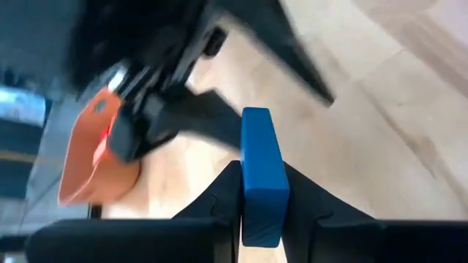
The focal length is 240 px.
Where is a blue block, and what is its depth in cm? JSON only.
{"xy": [264, 174], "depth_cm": 7.7}
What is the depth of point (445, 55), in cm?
17.7
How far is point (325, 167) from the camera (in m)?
0.208
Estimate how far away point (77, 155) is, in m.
0.464
